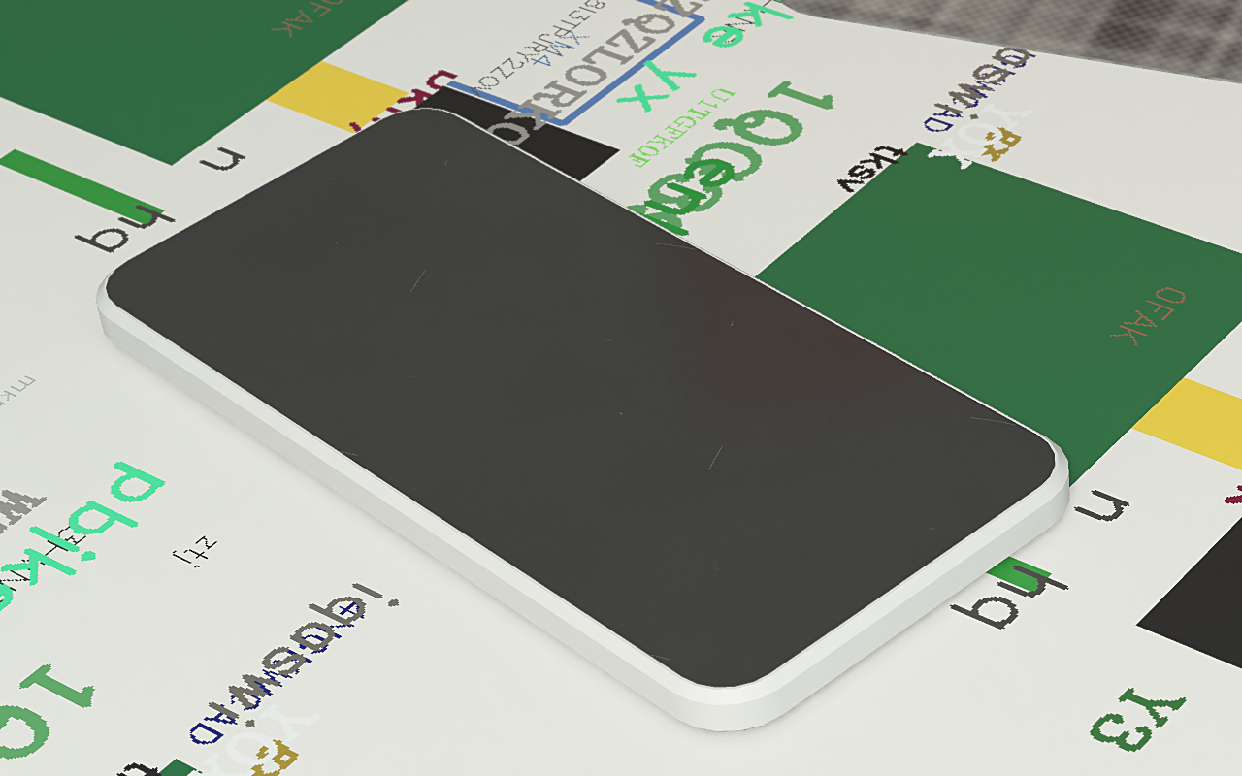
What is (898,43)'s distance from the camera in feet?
2.217

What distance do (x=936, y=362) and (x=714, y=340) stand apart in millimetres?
36

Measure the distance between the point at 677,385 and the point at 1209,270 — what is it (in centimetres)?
9.1

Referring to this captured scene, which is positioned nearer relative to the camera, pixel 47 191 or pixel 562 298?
pixel 562 298

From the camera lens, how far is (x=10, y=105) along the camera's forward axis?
2.261 feet

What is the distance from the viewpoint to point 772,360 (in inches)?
23.26

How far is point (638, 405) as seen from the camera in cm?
58.5

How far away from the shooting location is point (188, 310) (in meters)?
0.617

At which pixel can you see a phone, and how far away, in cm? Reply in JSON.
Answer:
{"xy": [588, 413], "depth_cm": 58.5}

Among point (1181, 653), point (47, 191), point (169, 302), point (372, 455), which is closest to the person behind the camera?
point (1181, 653)

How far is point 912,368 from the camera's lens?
586 mm

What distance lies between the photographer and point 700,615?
0.544 meters

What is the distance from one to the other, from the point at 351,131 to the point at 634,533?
0.454ft

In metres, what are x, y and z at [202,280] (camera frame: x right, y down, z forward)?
(-0.069, -0.018, 0.624)

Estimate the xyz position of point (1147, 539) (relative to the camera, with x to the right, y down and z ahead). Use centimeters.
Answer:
(7.8, 2.2, 56.0)

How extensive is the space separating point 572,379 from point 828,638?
0.247ft

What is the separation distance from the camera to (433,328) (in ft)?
1.990

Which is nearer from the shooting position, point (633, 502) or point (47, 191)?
point (633, 502)
